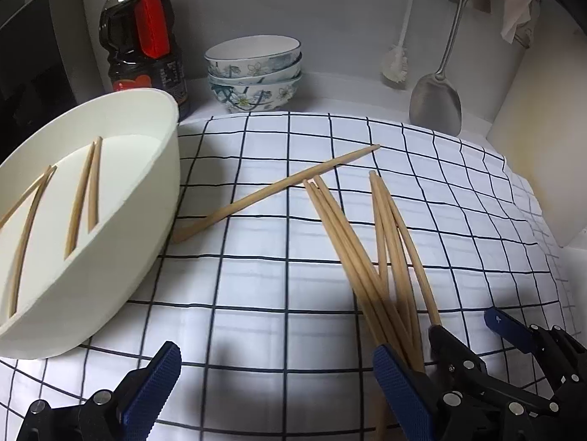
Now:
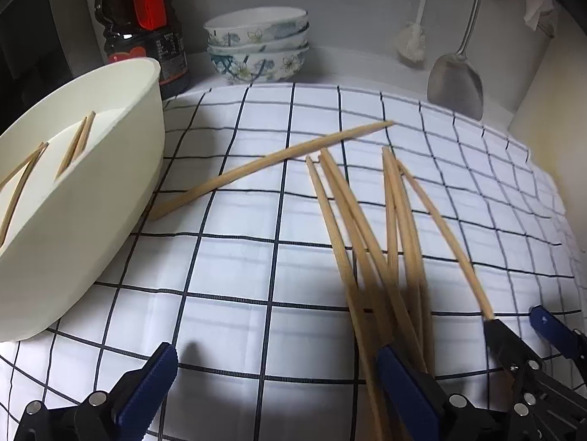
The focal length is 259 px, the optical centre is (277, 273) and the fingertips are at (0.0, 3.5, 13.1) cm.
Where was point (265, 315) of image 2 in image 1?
[283, 321]
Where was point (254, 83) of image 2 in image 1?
[253, 112]
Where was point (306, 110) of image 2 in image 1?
[301, 138]
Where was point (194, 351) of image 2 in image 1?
[226, 354]
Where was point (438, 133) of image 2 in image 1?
[419, 152]
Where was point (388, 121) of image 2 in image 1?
[374, 145]
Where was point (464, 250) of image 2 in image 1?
[443, 257]
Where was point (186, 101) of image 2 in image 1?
[190, 129]
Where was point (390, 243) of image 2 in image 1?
[380, 256]
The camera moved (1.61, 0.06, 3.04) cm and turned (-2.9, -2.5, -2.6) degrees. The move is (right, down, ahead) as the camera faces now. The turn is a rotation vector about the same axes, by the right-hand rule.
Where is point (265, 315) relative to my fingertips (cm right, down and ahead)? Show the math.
Match in image 1: (283, 321)
Lens distortion: small
Corrected for the turn = (283, 321) rotated by (2.9, 2.5, 2.6) degrees = (292, 308)
Disparity in x = 292 - 265 = 27 px
Pixels from centre = 292 - 277 = 15 px
Depth = (focal length × move right - pixels from centre × move ahead) / disparity = (259 × 1.61 - 15 × 3.04) / 27 = (416.99 - 45.6) / 27 = 371.39 / 27 = 13.8 cm
Right of the camera = (x - centre x) × depth / focal length = (265 - 277) × 13.8 / 259 = -0.6 cm
Down from the camera = (y - centre y) × depth / focal length = (315 - 273) × 13.8 / 259 = 2.2 cm
Offset = (right, down, depth) - fingertips = (-0.6, 2.2, 13.8) - (0.0, 3.5, 13.1) = (-0.6, -1.3, 0.7) cm
Between the fingers? maybe
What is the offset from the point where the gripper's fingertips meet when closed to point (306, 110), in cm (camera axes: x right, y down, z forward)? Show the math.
Match in image 1: (301, 138)
Lens distortion: too large to triangulate
Estimated depth ≈ 21.1 cm
Right of the camera ≈ 2.8 cm
Down from the camera ≈ -15.6 cm
Offset = (right, down, depth) - fingertips = (2.8, -15.6, 21.1) - (0.0, 3.5, 13.1) = (2.8, -19.1, 8.0) cm
Between the fingers? no
